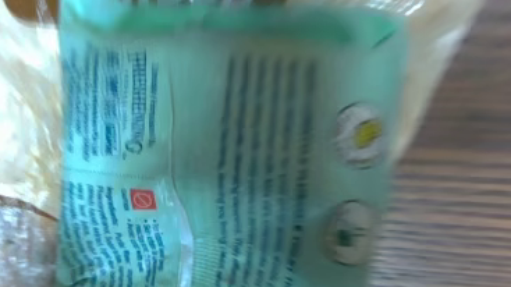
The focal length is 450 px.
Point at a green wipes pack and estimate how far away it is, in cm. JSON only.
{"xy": [234, 102], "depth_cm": 8.9}
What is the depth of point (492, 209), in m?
0.128
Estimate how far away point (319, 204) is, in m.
0.090
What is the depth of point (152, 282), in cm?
10.3
